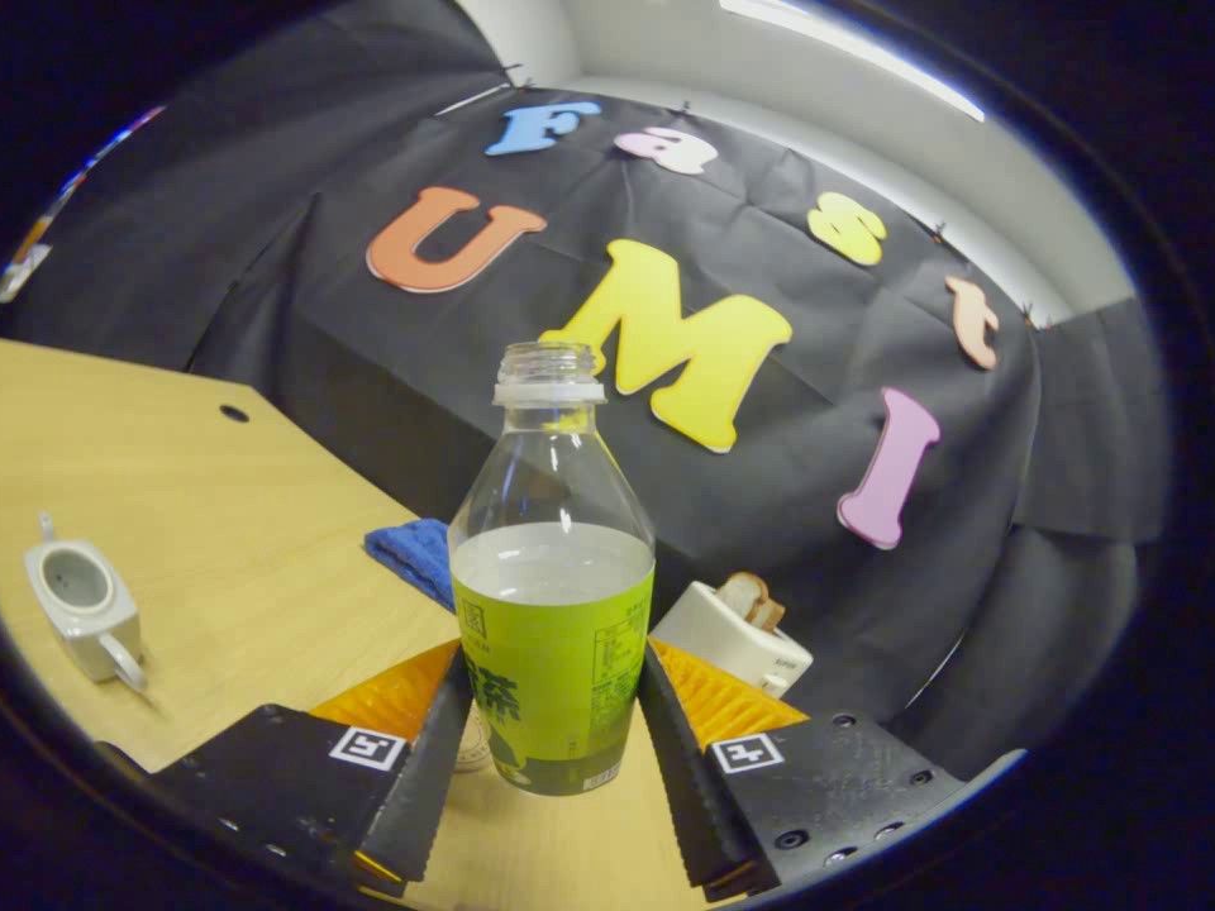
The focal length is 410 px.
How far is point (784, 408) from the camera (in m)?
0.589
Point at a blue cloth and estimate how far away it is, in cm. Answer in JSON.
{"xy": [410, 558], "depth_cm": 41.0}
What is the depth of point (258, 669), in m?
0.171
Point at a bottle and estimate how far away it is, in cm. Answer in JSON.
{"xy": [551, 535], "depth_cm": 10.2}
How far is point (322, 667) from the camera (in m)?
0.215
